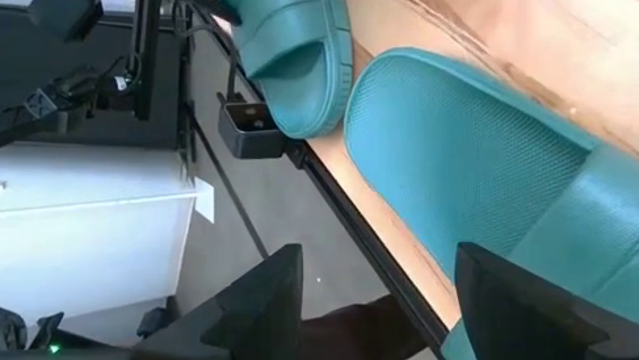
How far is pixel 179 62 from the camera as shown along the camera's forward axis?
3400mm

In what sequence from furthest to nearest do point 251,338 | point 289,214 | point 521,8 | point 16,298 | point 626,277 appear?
point 16,298 > point 289,214 > point 521,8 > point 626,277 > point 251,338

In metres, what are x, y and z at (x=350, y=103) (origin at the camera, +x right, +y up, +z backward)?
(0.019, 0.044, -0.247)

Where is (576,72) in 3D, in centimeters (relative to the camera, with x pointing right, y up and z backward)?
(11.3, 4.7, -18.0)

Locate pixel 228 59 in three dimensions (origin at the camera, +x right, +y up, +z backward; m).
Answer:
(-0.098, 0.131, -0.473)

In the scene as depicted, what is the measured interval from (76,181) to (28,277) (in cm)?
77.3

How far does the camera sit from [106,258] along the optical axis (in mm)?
3353

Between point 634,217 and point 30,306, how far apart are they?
3.996 m

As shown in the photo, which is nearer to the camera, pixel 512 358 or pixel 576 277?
pixel 512 358

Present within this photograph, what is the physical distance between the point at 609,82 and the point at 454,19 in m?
0.090

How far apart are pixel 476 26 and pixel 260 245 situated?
2.376 metres

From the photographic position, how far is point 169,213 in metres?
3.392

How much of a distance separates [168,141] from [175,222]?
2.196ft

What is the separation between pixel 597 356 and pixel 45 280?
12.528 ft

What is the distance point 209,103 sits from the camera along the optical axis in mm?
3062

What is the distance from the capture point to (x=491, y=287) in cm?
8.3

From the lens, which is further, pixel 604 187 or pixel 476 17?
pixel 476 17

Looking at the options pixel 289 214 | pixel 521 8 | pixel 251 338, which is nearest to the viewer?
pixel 251 338

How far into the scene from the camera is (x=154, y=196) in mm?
3279

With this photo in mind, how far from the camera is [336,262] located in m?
1.857

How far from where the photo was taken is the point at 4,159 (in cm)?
296.5

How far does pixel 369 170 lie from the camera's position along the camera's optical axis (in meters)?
0.243

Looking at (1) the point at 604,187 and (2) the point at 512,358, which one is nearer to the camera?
(2) the point at 512,358
